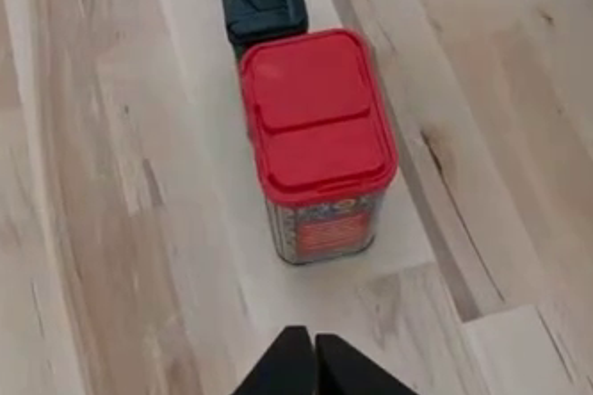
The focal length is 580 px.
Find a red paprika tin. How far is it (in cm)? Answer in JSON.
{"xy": [310, 86], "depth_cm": 20.4}
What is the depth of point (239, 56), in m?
0.223
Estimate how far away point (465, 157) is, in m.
0.280
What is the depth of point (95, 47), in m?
0.319
